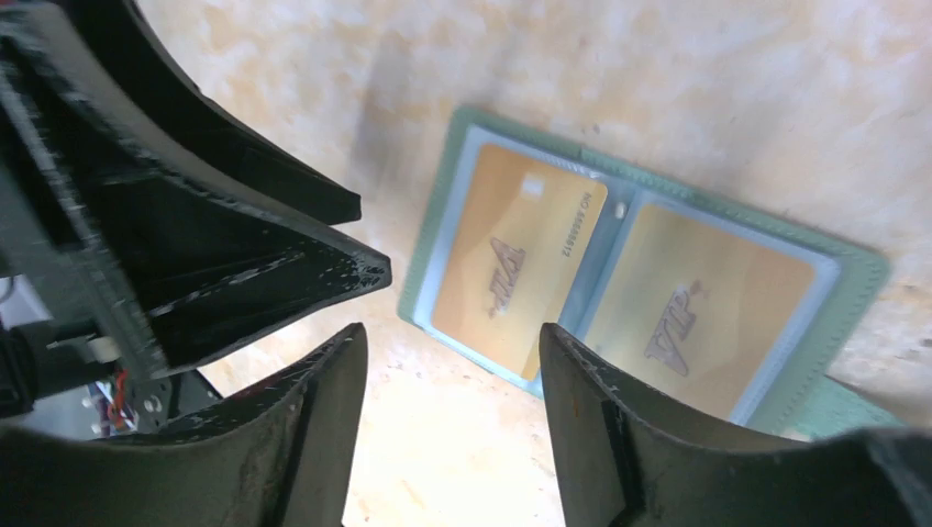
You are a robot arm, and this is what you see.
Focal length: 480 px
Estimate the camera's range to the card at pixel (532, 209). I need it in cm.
18.5 centimetres
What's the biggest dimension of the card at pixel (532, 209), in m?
0.085 metres
